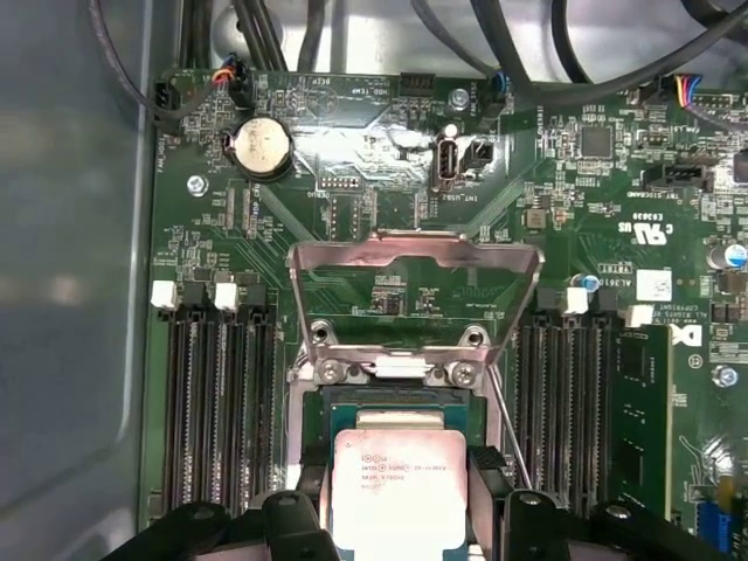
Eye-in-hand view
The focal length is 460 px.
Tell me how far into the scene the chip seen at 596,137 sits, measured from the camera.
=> Approximately 6.8 inches.
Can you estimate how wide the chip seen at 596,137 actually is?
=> Approximately 0.5 inches.
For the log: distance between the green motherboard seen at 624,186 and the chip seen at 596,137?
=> Approximately 0.8 inches.
